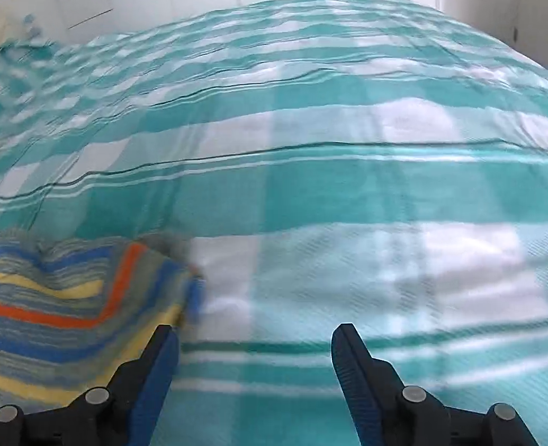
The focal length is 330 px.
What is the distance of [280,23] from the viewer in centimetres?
70.9

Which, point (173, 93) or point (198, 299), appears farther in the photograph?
point (173, 93)

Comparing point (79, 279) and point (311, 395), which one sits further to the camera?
point (79, 279)

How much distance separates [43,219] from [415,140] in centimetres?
36.8

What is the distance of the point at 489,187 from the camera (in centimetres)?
21.1

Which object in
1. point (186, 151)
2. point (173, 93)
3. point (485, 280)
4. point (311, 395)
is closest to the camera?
point (311, 395)

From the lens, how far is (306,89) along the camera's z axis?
1.199ft

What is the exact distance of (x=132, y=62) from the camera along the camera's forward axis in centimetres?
73.4

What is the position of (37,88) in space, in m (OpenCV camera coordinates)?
(-0.815, -0.497, 0.852)

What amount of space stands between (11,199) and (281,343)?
0.40 meters

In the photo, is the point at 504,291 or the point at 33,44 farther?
the point at 33,44

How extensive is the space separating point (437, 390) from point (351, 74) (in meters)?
0.38

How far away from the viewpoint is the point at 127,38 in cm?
107.4

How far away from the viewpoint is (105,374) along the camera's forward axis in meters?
0.14

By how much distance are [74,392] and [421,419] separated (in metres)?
0.17

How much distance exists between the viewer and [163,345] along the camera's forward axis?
0.10 metres

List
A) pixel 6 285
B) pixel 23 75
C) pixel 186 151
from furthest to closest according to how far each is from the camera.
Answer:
pixel 23 75 → pixel 186 151 → pixel 6 285

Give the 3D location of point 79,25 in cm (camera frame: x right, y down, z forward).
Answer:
(-127.7, -137.6, 161.5)

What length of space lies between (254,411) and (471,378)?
107 millimetres

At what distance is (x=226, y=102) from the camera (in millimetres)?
375

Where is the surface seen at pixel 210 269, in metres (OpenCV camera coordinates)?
(-0.039, 0.028, 0.195)

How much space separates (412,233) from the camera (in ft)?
0.63

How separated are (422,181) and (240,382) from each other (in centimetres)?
18.5
